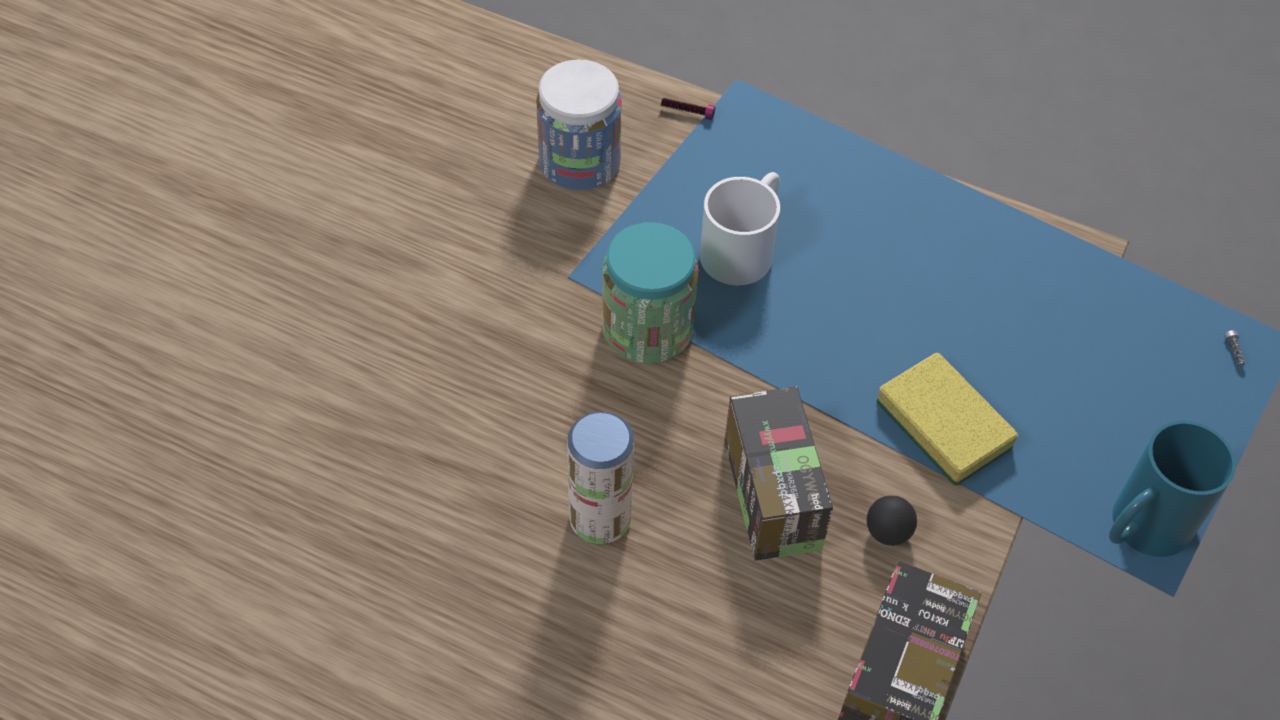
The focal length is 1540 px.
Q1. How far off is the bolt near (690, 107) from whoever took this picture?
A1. 1.6 metres

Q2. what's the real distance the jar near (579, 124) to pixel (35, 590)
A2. 0.6 metres

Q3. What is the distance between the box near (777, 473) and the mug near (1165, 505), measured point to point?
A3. 0.3 metres

